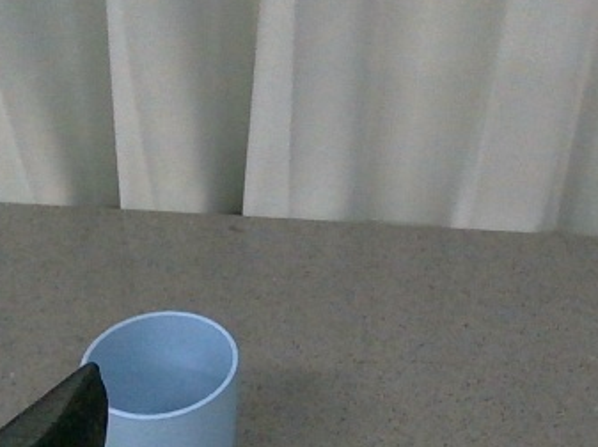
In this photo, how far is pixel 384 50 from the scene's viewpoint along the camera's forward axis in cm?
59.6

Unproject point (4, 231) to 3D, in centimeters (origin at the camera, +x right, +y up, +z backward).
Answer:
(-27.1, -0.8, -66.3)

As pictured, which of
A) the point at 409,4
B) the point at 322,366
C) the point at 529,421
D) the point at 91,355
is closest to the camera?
the point at 91,355

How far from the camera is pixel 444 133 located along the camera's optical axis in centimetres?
63.0

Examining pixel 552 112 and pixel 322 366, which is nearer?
pixel 322 366

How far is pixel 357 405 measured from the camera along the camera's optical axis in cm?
46.3

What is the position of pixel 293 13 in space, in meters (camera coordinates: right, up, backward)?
(-0.004, 0.164, -0.556)

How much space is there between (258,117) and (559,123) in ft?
0.846

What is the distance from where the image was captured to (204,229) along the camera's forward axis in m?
0.665

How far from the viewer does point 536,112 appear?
594mm

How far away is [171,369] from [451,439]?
179mm

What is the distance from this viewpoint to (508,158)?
0.619 meters

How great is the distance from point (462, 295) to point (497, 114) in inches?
6.21

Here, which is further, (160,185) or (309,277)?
(160,185)

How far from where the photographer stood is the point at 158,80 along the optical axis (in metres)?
0.610

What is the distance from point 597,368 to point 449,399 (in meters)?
0.115

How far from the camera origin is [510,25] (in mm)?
555

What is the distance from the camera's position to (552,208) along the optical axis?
2.146 feet

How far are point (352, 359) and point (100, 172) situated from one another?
1.147 ft

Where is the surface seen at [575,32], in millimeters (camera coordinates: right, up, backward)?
(219, 151, -554)

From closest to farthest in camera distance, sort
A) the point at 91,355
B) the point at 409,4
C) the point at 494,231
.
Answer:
1. the point at 91,355
2. the point at 409,4
3. the point at 494,231

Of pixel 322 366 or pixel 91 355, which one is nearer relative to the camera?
pixel 91 355

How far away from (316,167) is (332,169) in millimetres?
15
